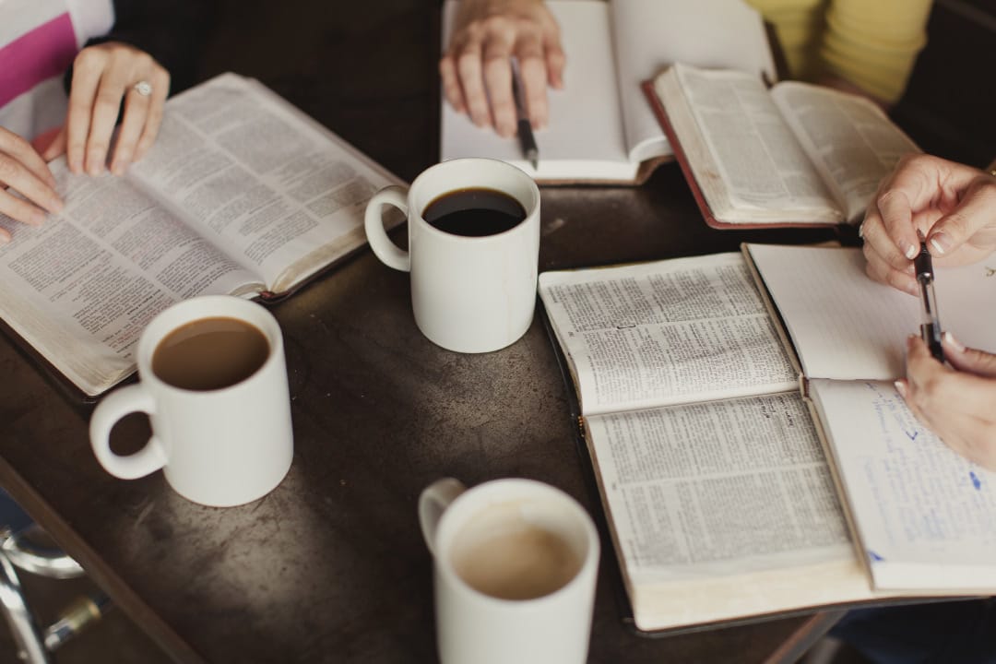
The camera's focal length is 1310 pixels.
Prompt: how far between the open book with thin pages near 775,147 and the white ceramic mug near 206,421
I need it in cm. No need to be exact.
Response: 51

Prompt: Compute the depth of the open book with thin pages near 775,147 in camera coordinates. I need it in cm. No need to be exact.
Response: 102

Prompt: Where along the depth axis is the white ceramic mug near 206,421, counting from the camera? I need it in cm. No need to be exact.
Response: 74

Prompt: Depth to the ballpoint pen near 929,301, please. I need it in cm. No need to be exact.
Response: 86

